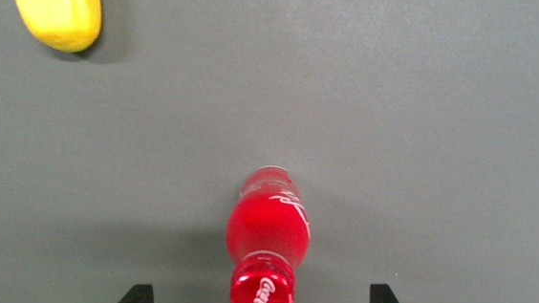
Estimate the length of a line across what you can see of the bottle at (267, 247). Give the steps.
Real size ≈ 4.4 cm
Edges: (227, 247), (307, 247)
Size in the image = 307 - 227 = 80 px
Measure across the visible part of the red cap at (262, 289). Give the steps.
Real size ≈ 2.5 cm
Edges: (231, 289), (293, 289)
Size in the image = 293 - 231 = 62 px
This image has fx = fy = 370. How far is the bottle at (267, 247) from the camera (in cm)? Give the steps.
Depth = focal length * real size / size in the image = 370 * 4.4 / 80 = 20.4 cm
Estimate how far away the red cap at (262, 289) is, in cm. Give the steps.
Depth = focal length * real size / size in the image = 370 * 2.5 / 62 = 14.9 cm
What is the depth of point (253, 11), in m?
0.306
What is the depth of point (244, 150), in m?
0.324
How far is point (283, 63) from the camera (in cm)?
31.3
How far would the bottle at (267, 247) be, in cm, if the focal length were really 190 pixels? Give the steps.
Depth = focal length * real size / size in the image = 190 * 4.4 / 80 = 10.5 cm
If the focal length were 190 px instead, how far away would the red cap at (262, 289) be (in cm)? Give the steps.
Depth = focal length * real size / size in the image = 190 * 2.5 / 62 = 7.7 cm
